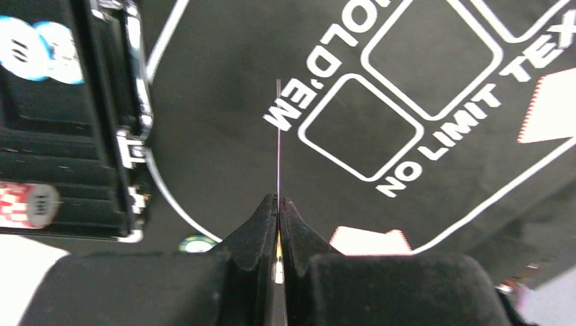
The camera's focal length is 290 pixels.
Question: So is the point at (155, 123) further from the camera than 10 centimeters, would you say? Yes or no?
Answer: yes

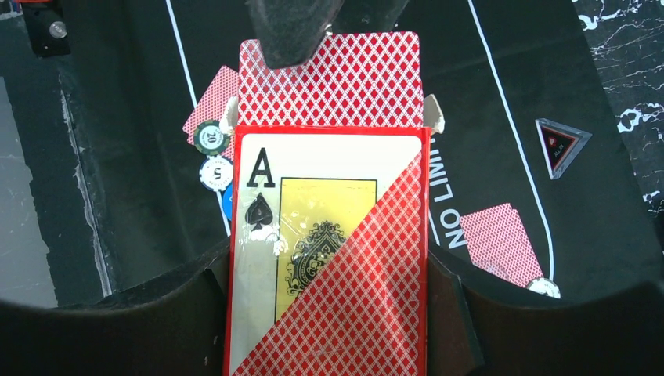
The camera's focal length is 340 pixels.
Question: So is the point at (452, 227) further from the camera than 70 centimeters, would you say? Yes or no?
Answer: no

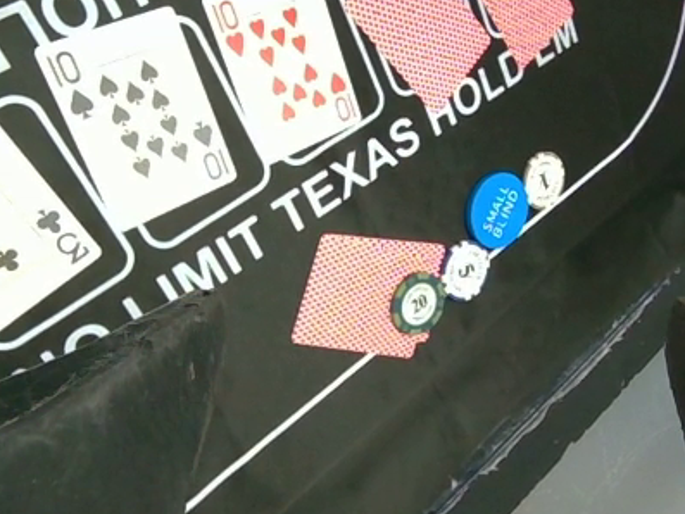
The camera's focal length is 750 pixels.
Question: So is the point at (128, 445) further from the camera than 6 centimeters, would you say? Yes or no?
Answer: yes

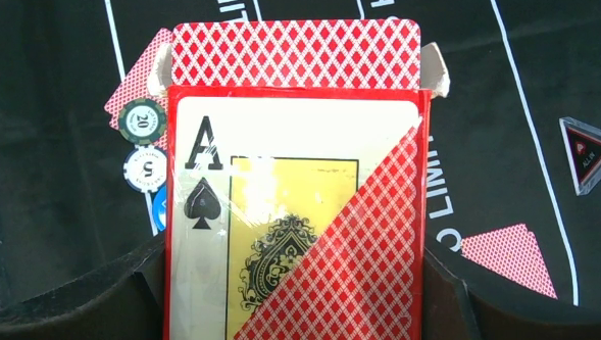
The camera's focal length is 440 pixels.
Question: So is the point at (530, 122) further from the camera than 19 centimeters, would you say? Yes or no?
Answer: yes

